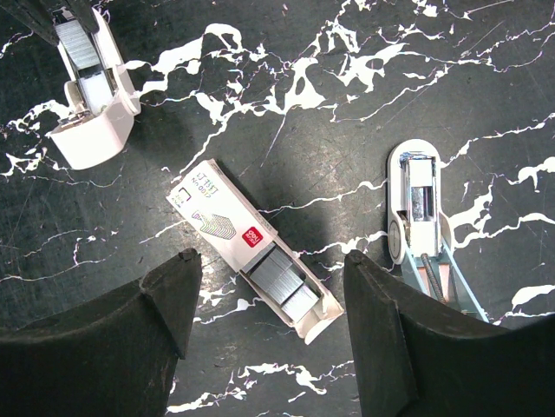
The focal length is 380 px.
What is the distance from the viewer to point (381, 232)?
0.212 metres

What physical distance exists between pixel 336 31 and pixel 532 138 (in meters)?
0.126

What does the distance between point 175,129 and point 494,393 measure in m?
0.197

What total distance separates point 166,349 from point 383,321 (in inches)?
2.42

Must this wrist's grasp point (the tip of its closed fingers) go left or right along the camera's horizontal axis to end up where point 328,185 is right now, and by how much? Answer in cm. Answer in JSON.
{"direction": "right", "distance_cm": 3.2}

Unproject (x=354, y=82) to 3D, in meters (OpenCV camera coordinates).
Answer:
(0.043, -0.070, 0.207)

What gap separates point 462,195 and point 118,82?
0.195 meters

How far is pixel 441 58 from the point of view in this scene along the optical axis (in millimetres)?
204

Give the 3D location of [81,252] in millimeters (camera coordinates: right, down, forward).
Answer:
(-112, 25, 217)

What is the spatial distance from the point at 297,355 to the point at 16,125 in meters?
0.205

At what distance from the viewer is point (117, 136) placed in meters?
0.153

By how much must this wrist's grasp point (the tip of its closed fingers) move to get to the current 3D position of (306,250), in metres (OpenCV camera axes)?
(0.020, 0.005, 0.064)

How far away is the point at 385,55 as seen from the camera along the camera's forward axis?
20.5 cm

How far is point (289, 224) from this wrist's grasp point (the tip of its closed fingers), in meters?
0.065

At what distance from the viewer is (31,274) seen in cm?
21.8

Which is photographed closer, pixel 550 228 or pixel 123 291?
pixel 123 291

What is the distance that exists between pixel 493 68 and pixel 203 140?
0.546 feet

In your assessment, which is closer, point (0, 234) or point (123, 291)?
point (123, 291)

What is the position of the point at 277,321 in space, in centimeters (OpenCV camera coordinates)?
(0.0, 6.5, 21.7)

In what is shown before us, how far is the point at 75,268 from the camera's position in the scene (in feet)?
0.713

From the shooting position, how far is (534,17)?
20.2cm

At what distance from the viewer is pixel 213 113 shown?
0.210m

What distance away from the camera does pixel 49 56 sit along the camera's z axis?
0.688 ft

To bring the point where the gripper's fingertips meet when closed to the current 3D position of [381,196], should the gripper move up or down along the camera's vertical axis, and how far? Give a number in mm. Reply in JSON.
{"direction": "up", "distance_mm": 26}
